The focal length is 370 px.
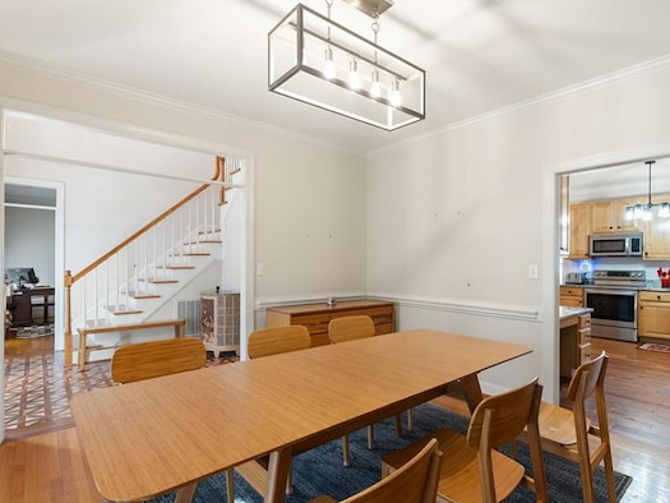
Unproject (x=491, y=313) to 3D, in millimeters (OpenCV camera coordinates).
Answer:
(1487, 588, 3428)

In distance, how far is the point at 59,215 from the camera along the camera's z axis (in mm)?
5255

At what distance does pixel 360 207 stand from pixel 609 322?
4.60 metres

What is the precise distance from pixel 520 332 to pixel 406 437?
4.64 ft

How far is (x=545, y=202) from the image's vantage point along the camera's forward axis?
3086mm

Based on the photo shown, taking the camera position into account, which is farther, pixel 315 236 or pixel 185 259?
pixel 185 259

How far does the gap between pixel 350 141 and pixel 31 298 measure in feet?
21.8

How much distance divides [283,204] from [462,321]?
2.23 metres

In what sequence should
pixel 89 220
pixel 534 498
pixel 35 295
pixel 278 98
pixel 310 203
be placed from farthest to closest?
1. pixel 35 295
2. pixel 89 220
3. pixel 310 203
4. pixel 278 98
5. pixel 534 498

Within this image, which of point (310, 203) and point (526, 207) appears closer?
point (526, 207)

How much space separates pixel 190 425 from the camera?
1.20 m

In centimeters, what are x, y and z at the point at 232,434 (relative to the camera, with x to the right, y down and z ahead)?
(-32, 57, 113)

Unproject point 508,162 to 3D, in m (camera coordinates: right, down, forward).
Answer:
(1.59, -0.81, 3.35)

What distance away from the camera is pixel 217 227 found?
6188 millimetres

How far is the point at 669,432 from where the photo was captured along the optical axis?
267 cm

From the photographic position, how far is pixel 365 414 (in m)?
1.30

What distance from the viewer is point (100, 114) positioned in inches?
114

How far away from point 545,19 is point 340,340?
2377 mm

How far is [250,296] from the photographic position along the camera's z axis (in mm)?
3692

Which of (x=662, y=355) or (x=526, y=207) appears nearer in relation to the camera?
(x=526, y=207)

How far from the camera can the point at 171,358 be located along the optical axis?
194 cm

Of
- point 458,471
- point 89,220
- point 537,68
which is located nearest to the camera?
point 458,471

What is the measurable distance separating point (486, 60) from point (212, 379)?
105 inches
